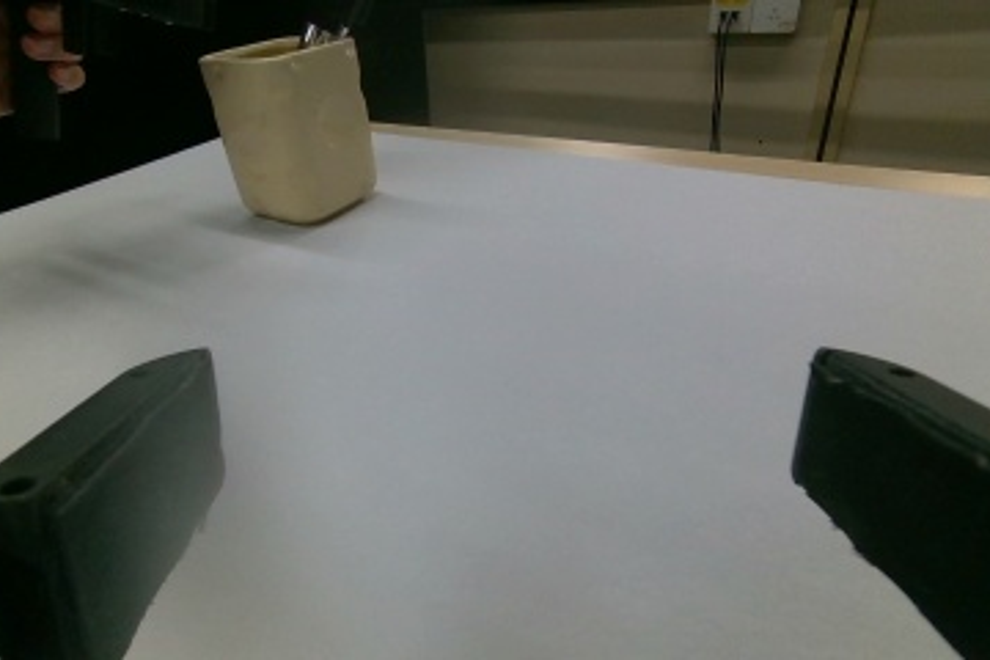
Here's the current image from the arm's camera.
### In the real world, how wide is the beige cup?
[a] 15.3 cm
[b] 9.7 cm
b

